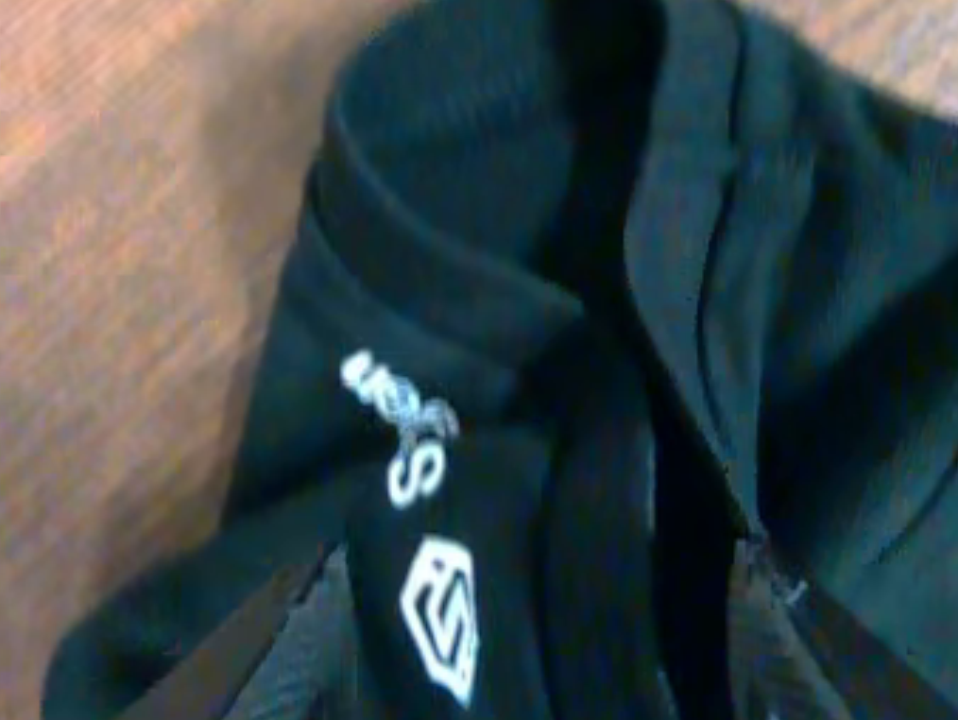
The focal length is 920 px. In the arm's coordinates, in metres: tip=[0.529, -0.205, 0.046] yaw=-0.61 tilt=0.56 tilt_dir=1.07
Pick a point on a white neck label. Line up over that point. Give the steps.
White neck label: at (437, 610)
Where the gripper would land: (555, 527)
Error right in the image ≈ -0.017 m
Error up in the image ≈ -0.012 m
Image right, in the arm's axes = (cos(yaw), sin(yaw)) = (cos(-0.61), sin(-0.61)) = (0.820, -0.573)
Image up, in the arm's axes = (-sin(yaw), cos(yaw)) = (0.573, 0.820)
Move = error right * image right + error up * image up = -0.017 * (0.820, -0.573) + (-0.012) * (0.573, 0.820) = (-0.021, 0.000) m
New position = tip + move = (0.529, -0.205) + (-0.021, 0.000) = (0.508, -0.205) m
Length of the move = sqrt((-0.021)^2 + 0.000^2) = 0.021 m
Lined up to begin with (within 0.02 m)? 0.021 >= 0.02, so no
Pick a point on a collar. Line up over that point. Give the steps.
Collar: at (491, 174)
Where the gripper would land: (555, 527)
Error right in the image ≈ -0.012 m
Error up in the image ≈ 0.052 m
Image right, in the arm's axes = (cos(yaw), sin(yaw)) = (cos(-0.61), sin(-0.61)) = (0.820, -0.573)
Image up, in the arm's axes = (-sin(yaw), cos(yaw)) = (0.573, 0.820)
Move = error right * image right + error up * image up = -0.012 * (0.820, -0.573) + 0.052 * (0.573, 0.820) = (0.020, 0.050) m
New position = tip + move = (0.529, -0.205) + (0.020, 0.050) = (0.549, -0.155) m
Length of the move = sqrt(0.020^2 + 0.050^2) = 0.054 m
Lined up to begin with (within 0.02 m)? 0.054 >= 0.02, so no
